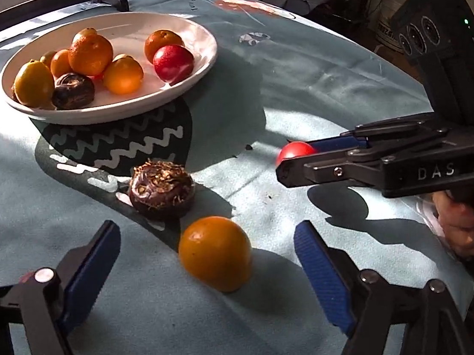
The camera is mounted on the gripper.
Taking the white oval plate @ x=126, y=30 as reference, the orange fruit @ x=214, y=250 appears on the right side in the photo.
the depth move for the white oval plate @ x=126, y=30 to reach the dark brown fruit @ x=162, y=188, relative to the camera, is closer
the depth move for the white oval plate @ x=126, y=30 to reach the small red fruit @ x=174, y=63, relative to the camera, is closer
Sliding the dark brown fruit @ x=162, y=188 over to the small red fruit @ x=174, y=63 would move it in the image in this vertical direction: up.
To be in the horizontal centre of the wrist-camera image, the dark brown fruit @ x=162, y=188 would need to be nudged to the right.
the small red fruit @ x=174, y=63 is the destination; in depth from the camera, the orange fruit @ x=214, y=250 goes farther
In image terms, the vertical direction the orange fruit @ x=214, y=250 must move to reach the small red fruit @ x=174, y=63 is up.
